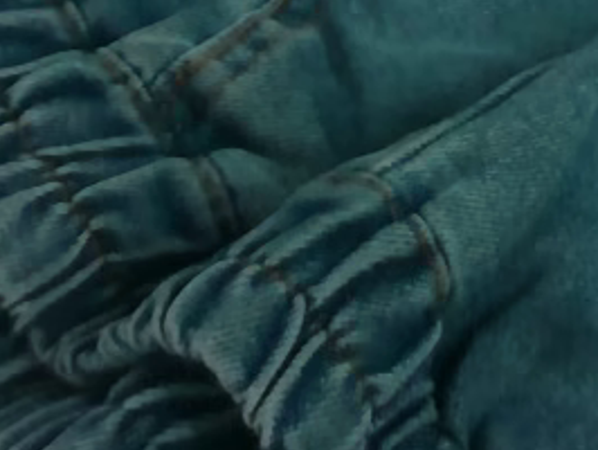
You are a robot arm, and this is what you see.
What distance is the waistband seen at x=12, y=235 from the camera at, in millimetres?
Answer:
208 millimeters
Is the gap between the camera and point x=205, y=329 smaller than 300 millimeters? Write 1 for yes and 0 for no.
Answer:
1
Please report the distance between the lens and point x=592, y=124. Report lengths in millimetres.
Answer:
241 millimeters
How far is point x=174, y=417 located from point x=446, y=426, in millimetres?
Answer:
44 millimeters
depth of point x=174, y=417
Report lengths in millimetres.
Answer:
201 millimeters
What's the depth to point x=446, y=426, in millimetres?
Answer:
218 millimeters
Which is further off, point x=486, y=25 or point x=30, y=129?
Answer:
point x=486, y=25
If I'm looking through this camera, how far away is point x=106, y=201, in millimetres?
Answer:
213 millimeters
